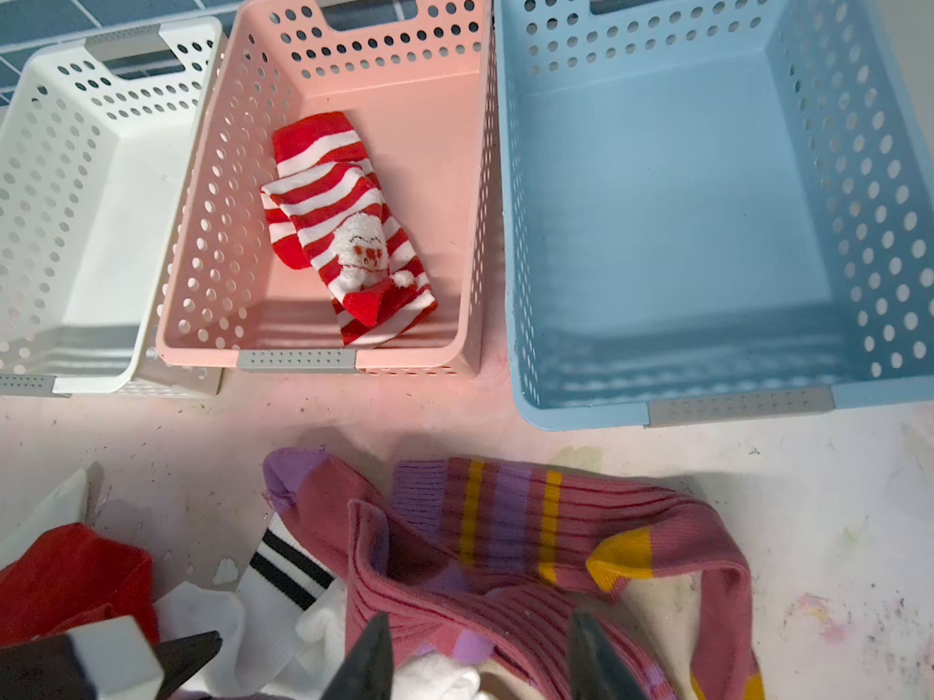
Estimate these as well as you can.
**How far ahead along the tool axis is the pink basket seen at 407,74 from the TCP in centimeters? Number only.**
41.9

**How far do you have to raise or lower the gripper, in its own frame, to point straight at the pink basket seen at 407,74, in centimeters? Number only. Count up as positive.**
13.9

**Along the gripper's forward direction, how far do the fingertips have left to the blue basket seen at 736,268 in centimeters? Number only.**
24.7

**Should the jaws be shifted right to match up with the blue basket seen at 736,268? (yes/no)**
yes

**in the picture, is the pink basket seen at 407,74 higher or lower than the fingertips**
higher

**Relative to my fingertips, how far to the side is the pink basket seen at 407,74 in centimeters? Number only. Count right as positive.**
-5.9

